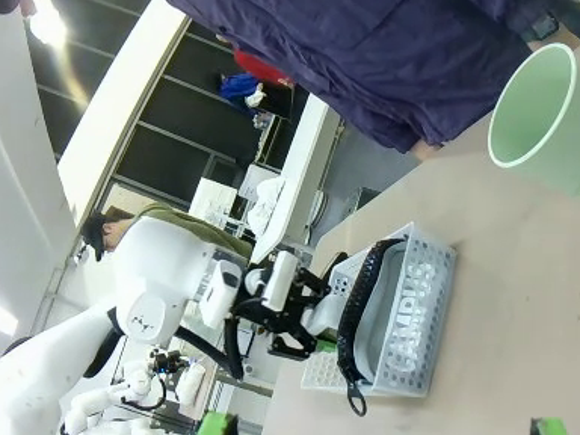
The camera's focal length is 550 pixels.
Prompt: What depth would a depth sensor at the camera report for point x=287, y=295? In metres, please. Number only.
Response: 0.745

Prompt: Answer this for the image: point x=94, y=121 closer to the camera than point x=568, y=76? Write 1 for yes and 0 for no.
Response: 0

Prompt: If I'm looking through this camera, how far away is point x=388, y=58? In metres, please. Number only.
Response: 0.750

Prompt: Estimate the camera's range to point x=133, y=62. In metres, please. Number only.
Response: 6.092

